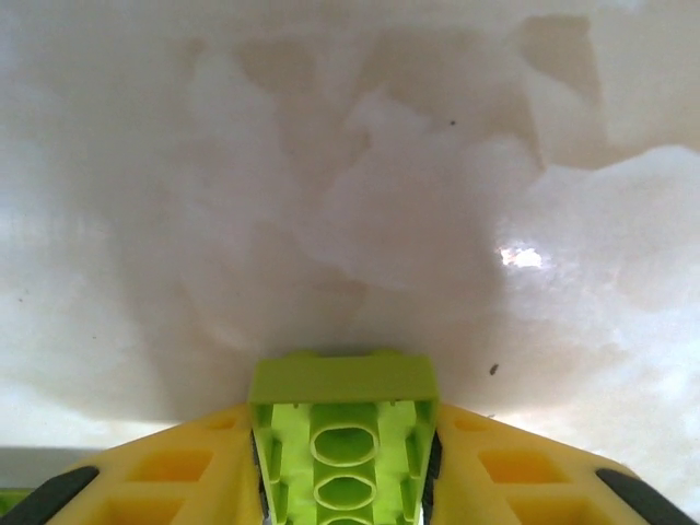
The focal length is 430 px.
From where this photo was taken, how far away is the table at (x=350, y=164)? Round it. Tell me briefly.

0.06 meters.

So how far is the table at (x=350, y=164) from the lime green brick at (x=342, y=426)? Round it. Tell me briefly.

Somewhere around 0.04 meters.

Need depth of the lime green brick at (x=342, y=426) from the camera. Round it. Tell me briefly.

0.07 meters, roughly.

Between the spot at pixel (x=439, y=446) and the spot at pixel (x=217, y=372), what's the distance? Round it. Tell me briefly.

0.04 meters

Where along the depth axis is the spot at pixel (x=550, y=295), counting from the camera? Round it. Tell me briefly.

0.08 meters from the camera.

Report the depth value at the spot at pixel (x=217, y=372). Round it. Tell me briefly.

0.09 meters.

